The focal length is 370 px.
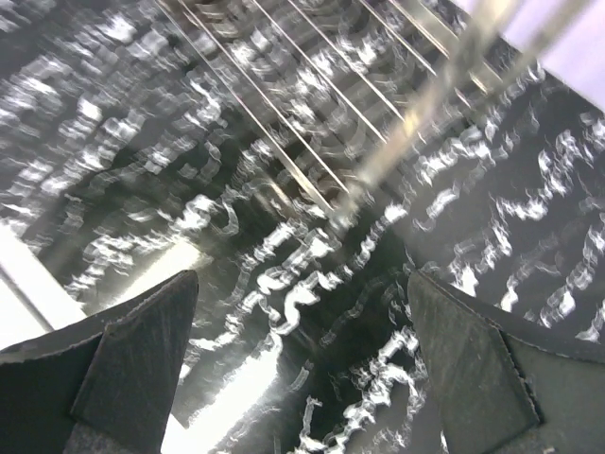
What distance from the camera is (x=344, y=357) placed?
0.433 meters

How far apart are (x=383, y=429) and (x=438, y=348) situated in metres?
0.352

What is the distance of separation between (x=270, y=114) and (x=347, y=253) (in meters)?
0.222

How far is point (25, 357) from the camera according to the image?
0.212 feet

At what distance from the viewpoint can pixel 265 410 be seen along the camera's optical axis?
414mm

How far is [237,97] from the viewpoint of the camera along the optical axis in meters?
0.525

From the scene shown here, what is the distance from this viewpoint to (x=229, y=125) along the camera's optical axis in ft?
1.682

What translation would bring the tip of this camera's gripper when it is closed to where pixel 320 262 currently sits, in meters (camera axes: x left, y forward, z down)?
(-0.020, 0.314, 0.020)

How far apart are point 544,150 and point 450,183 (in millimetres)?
155

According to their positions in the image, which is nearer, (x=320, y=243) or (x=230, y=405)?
(x=230, y=405)

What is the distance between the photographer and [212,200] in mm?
481

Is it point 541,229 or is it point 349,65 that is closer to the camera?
point 541,229

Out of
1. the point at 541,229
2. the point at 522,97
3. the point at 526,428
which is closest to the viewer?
the point at 526,428

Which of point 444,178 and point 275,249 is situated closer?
point 275,249

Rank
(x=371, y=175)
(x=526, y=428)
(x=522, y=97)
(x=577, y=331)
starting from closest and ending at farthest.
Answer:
1. (x=526, y=428)
2. (x=371, y=175)
3. (x=577, y=331)
4. (x=522, y=97)

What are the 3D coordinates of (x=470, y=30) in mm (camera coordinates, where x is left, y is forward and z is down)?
(-93, 208, -114)

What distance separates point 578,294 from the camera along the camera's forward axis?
465 millimetres

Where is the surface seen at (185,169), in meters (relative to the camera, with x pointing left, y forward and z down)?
(0.160, 0.491, -0.081)

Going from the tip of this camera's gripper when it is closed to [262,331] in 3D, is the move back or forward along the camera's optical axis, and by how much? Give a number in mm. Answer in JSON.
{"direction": "forward", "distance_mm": 288}

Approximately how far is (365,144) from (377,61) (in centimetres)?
14.2

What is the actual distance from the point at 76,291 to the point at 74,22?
409 millimetres

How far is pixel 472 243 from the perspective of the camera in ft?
1.570

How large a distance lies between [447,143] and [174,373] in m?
0.495

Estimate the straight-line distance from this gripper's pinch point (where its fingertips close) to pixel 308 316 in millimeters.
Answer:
307

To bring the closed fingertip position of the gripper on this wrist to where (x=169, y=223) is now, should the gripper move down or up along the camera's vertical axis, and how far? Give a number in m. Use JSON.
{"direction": "up", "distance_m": 0.029}

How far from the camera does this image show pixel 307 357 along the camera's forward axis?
0.431m

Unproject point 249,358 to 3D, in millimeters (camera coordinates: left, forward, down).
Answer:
(66, 428, 148)
